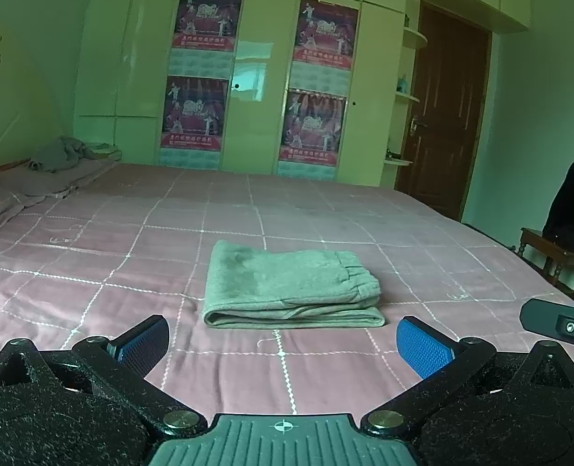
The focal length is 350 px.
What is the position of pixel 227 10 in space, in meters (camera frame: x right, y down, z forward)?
(-0.348, -1.305, 1.719)

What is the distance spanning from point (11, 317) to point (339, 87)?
6.448 feet

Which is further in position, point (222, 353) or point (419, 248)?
point (419, 248)

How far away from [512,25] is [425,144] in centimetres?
142.4

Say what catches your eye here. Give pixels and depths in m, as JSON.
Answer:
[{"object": "pink checked bedspread", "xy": [97, 248], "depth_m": 0.809}, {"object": "wooden chair", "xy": [563, 253], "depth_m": 1.755}]

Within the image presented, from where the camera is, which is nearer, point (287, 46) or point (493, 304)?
point (493, 304)

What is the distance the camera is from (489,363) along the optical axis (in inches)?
3.19

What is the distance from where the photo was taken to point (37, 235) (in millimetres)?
789

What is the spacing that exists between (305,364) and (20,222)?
3.036 ft

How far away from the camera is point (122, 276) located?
705 millimetres

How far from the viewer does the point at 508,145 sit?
2527mm

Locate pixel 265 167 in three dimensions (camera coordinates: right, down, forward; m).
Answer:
(-0.127, -0.388, 2.044)

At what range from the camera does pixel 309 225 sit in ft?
3.954

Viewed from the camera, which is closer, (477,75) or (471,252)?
(471,252)

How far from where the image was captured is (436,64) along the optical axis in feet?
8.092

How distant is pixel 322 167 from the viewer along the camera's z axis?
6.819 ft

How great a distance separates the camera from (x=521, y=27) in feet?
6.889

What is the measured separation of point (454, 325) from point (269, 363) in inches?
16.19
